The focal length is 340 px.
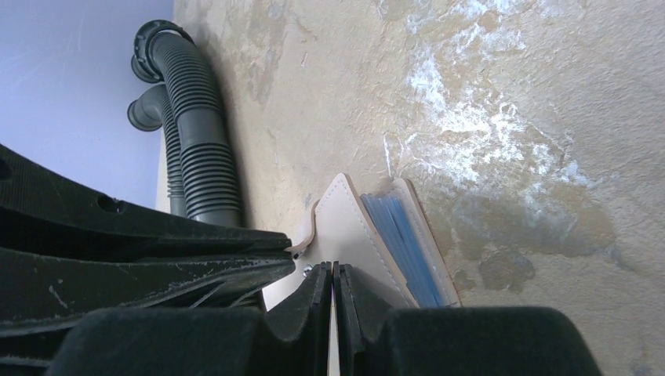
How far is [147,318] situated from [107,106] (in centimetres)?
66.8

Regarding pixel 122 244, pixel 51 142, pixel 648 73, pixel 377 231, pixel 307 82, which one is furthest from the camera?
pixel 51 142

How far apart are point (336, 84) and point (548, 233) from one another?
0.443ft

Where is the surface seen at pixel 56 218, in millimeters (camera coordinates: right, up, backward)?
(-83, -8, -99)

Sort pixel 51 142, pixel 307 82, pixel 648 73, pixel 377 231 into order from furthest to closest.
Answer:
1. pixel 51 142
2. pixel 307 82
3. pixel 377 231
4. pixel 648 73

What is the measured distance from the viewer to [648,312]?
9.0 centimetres

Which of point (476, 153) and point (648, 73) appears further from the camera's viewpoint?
point (476, 153)

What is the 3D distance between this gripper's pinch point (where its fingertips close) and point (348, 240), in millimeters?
17

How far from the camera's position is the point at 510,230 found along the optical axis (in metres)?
0.119

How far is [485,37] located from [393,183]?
7.1 cm

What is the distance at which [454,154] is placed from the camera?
0.136 meters

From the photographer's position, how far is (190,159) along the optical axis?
0.969 ft

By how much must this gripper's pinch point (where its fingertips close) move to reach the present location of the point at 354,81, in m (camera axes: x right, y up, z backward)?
(0.011, 0.096, -0.038)

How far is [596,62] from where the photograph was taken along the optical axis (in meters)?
0.098

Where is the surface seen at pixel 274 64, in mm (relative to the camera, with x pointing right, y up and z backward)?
(-49, 97, -258)

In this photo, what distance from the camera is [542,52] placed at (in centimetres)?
11.0

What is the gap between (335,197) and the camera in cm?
16.0

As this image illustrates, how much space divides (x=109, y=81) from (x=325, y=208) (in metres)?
0.568

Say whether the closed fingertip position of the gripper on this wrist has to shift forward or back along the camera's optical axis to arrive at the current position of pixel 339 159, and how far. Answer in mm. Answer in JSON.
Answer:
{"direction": "forward", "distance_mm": 49}

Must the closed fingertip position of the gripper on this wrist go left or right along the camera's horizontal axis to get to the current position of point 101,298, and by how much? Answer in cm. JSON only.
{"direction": "left", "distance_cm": 6.7}

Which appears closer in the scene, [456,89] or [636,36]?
[636,36]

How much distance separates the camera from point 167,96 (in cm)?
38.4

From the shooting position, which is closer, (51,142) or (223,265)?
(223,265)

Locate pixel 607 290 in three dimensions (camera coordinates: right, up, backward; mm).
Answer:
(77, -28, -97)

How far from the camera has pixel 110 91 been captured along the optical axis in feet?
1.837

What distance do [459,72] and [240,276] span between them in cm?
12.2

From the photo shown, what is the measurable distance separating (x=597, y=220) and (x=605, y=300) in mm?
23
